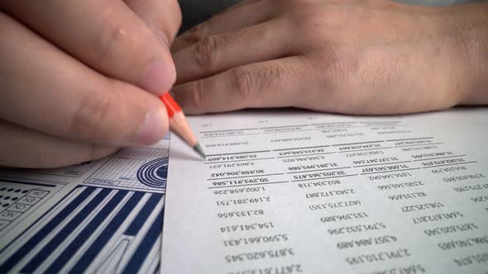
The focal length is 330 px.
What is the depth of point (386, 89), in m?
0.166
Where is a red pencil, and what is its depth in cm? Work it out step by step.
Position in the image: (180, 123)
Edge pixels: (163, 94), (203, 158)
Size in the image = sqrt((203 - 163)^2 + (158 - 94)^2) = 75 px
Actual size: about 2.8 cm
Depth = focal length * actual size / size in the image = 330 * 2.8 / 75 = 12.3 cm
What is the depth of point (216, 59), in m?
0.177
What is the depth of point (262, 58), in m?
0.179
